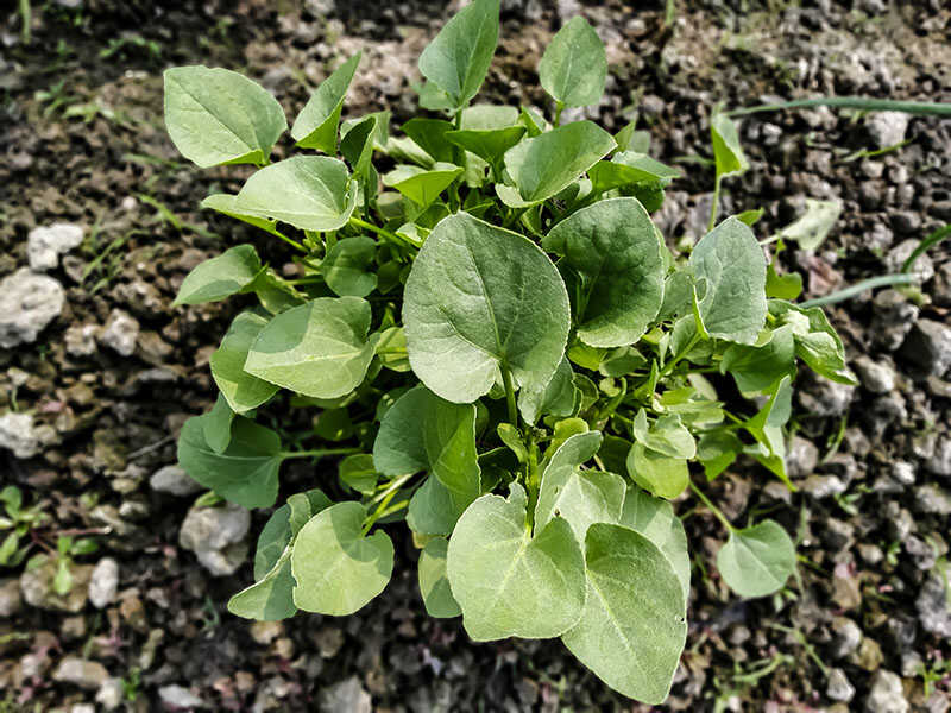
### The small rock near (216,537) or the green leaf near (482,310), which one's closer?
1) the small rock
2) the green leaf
2

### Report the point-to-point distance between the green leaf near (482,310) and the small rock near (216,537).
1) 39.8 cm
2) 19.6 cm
2

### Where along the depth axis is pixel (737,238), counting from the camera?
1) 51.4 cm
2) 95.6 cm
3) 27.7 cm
3

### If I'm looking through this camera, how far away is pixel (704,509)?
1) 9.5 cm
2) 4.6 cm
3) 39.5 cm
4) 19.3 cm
3

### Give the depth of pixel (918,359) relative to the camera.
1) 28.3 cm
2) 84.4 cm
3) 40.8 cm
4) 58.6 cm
3

